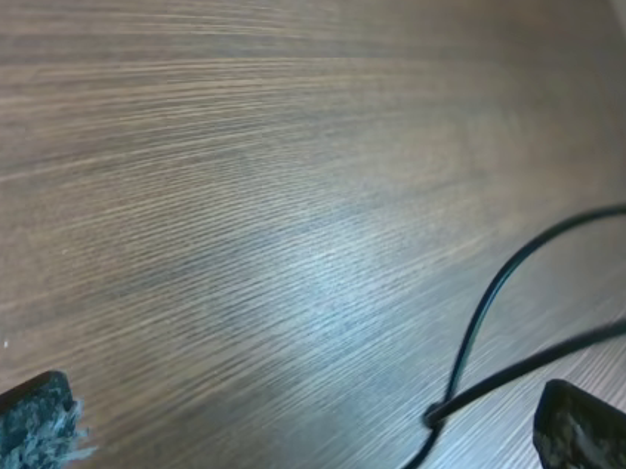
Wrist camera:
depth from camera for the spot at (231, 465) Around 20 cm
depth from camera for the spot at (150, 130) Around 21 cm
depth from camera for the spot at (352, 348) Around 25 cm
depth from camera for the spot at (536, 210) Around 41 cm
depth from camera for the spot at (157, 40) Around 23 cm
